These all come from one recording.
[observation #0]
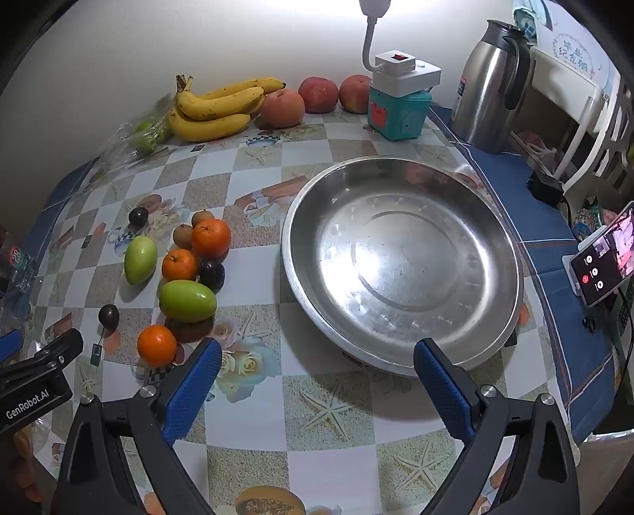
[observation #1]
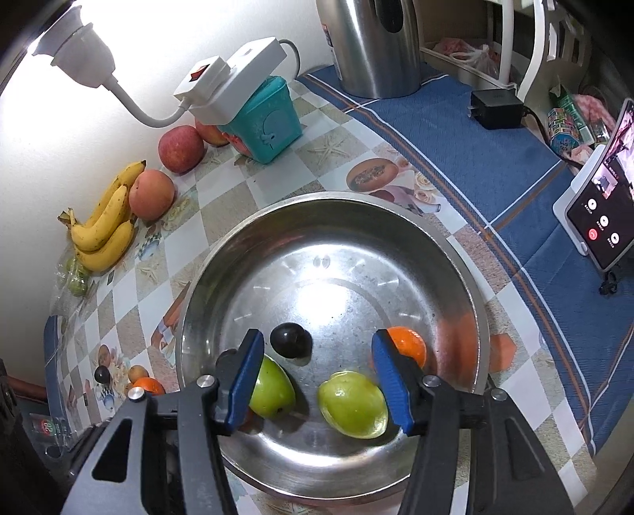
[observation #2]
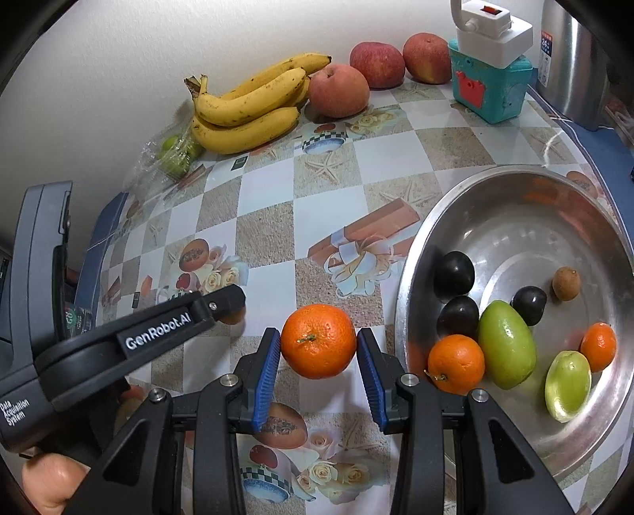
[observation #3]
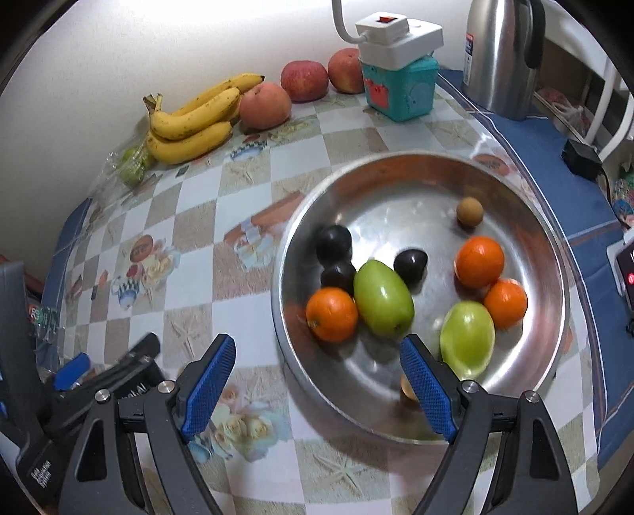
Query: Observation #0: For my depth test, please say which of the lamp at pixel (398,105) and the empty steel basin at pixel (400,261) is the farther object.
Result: The lamp
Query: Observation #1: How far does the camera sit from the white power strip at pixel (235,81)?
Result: Approx. 6.2 inches
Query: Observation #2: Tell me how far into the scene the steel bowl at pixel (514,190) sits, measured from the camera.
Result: Approx. 5.3 inches
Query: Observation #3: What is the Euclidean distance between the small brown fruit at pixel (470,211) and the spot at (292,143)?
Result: Approx. 8.4 inches
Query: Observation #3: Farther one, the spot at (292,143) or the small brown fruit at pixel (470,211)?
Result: The spot at (292,143)
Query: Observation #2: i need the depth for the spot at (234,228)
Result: Approx. 9.5 inches
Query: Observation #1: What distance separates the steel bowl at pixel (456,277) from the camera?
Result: Approx. 5.5 inches
